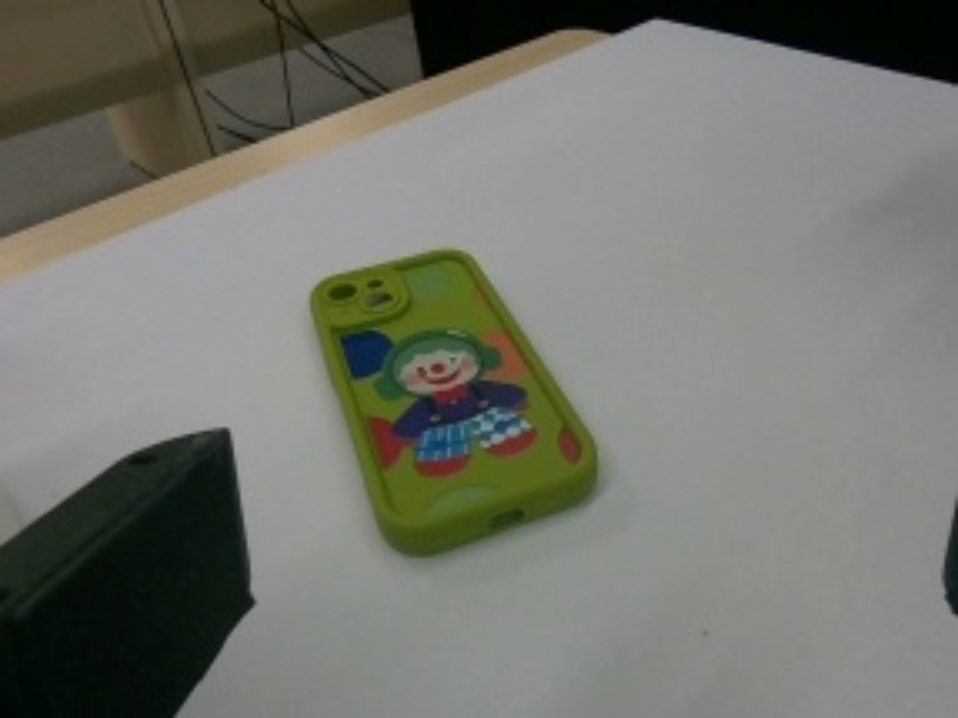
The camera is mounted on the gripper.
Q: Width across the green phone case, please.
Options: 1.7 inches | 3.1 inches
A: 3.1 inches
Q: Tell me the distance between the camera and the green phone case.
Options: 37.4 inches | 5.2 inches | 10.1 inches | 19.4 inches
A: 10.1 inches
